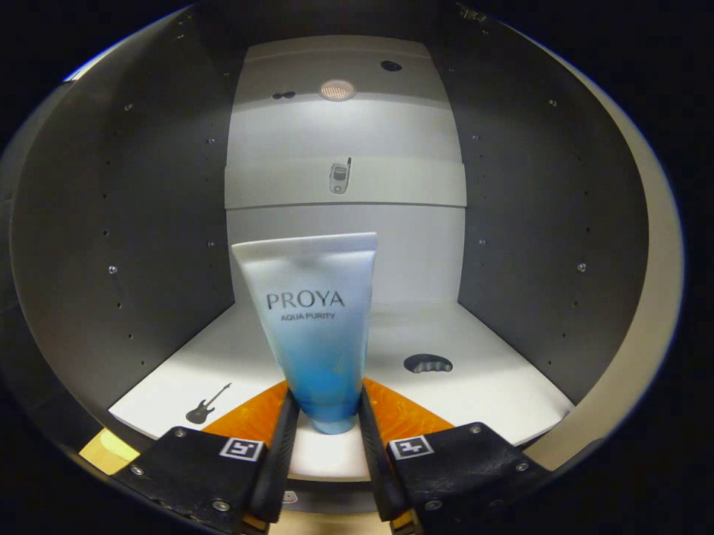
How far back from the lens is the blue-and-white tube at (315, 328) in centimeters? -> 7.8 cm
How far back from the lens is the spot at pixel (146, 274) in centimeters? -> 14.9 cm
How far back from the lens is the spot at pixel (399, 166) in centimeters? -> 28.7 cm
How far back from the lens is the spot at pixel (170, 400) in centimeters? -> 11.1 cm
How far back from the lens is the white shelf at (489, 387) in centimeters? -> 14.8 cm
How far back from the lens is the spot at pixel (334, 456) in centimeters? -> 9.1 cm
